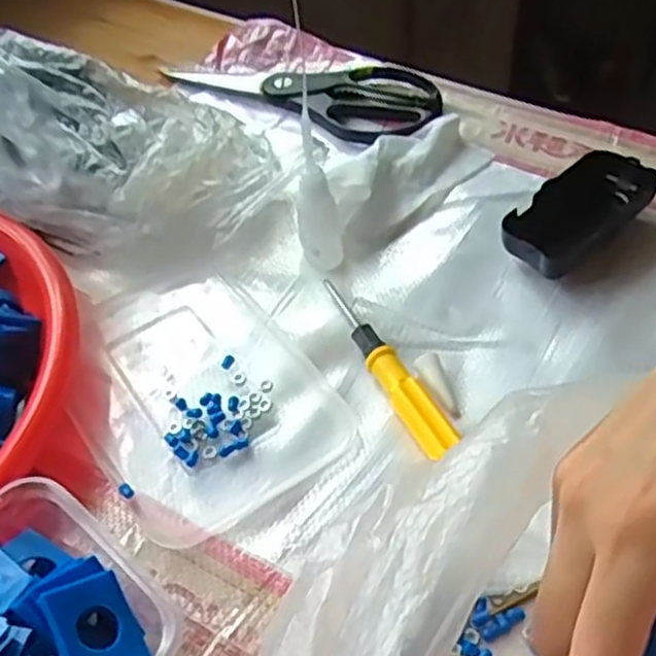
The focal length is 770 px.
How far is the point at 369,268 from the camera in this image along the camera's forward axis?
18.82 inches

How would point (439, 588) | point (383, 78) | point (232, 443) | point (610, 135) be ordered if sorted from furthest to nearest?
point (383, 78) > point (610, 135) > point (232, 443) > point (439, 588)

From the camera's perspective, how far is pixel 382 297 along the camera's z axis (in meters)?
0.455

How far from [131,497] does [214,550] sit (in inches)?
1.99

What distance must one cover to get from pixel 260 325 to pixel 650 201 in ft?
0.879

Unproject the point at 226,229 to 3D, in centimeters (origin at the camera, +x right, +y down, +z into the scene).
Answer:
(-6.1, -5.9, 47.3)

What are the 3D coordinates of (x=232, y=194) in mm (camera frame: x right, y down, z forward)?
(-57, -81, 479)

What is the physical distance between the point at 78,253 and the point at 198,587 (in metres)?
0.242

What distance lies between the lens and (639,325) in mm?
430

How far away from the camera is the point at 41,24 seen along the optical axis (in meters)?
0.731

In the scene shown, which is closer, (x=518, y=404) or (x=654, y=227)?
(x=518, y=404)

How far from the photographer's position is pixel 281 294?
1.509 ft

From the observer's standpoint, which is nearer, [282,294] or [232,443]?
[232,443]

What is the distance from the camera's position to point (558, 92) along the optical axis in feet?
6.415

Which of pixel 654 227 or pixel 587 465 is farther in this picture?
pixel 654 227

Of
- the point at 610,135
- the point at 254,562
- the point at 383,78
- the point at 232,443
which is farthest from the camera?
the point at 383,78

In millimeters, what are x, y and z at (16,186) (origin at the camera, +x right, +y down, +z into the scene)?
(-187, -85, 489)

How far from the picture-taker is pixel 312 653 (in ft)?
0.795

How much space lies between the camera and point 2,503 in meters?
0.342

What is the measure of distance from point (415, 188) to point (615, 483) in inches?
12.51

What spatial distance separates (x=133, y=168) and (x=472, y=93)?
27.2 cm

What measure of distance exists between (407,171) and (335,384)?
6.92 inches

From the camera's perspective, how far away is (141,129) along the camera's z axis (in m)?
0.484
